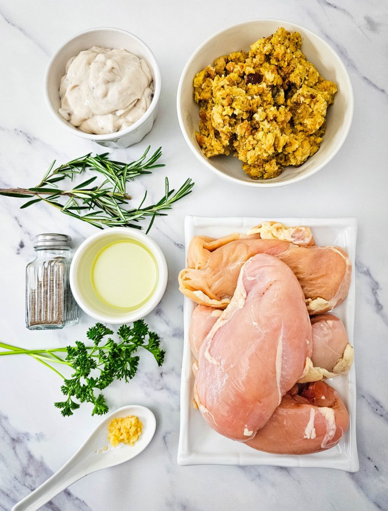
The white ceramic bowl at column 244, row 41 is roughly 0.168 meters across.
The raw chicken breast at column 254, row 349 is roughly 0.092 meters across.
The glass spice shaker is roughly 0.045 meters across.
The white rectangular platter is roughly 0.176 meters across.
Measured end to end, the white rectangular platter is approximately 0.254 meters.
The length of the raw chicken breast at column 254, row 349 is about 0.169 meters.
